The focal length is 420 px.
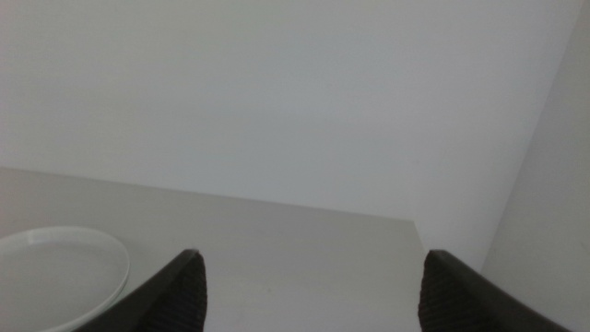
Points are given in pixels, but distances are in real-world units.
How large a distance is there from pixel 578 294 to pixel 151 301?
0.628 meters

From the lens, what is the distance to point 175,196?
71.2 cm

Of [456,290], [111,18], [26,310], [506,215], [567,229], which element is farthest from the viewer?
[506,215]

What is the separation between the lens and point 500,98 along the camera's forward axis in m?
0.632

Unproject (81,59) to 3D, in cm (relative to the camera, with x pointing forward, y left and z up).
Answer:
(65.5, 32.4, 17.0)

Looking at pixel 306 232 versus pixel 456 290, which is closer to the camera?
pixel 456 290

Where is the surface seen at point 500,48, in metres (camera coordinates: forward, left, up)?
(0.602, -0.304, 0.172)

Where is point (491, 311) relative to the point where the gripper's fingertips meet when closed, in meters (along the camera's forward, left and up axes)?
(-0.035, -0.033, 0.003)

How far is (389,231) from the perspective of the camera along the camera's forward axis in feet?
2.247

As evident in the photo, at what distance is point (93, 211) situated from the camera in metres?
0.645

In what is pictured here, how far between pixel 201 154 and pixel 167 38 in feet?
0.630

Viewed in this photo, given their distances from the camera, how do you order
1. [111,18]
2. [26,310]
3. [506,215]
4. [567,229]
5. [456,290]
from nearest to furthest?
[456,290]
[26,310]
[567,229]
[111,18]
[506,215]

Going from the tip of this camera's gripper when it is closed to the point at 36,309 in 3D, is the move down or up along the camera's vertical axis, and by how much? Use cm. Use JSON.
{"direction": "down", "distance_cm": 12.3}

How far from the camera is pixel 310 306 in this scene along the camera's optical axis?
1.660 ft

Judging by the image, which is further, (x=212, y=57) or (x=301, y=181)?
(x=301, y=181)

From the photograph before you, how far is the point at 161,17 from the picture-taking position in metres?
0.618

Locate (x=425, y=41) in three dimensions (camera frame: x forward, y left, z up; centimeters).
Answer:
(60.4, -19.7, 18.2)

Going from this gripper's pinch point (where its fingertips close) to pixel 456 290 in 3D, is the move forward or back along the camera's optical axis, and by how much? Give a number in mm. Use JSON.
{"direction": "back", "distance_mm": 22}

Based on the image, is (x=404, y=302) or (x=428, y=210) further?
(x=428, y=210)

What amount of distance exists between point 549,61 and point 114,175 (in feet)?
2.363

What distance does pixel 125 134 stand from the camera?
0.704 m

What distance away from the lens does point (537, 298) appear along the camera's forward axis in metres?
0.621

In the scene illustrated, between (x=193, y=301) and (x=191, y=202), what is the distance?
61.6 centimetres

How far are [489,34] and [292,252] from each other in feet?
1.377

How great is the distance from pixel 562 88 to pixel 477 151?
144 mm

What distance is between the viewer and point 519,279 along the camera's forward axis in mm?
668

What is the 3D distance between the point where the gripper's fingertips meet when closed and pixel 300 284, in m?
0.439
